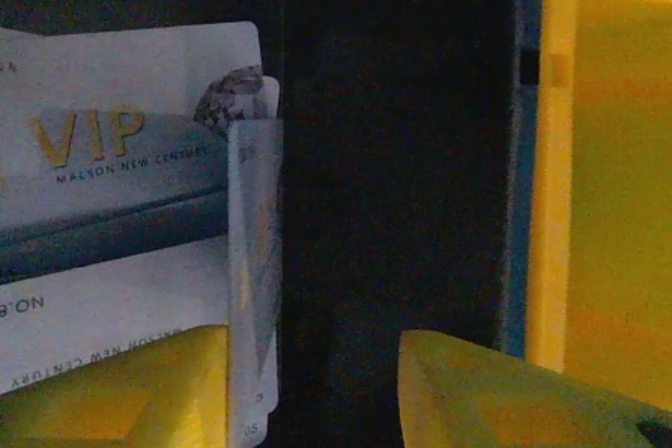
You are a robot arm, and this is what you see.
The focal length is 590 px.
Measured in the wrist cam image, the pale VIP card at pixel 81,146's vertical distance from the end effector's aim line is 0.012 metres up.
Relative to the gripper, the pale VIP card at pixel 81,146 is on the left.
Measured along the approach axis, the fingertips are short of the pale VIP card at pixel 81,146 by 0.050 metres.
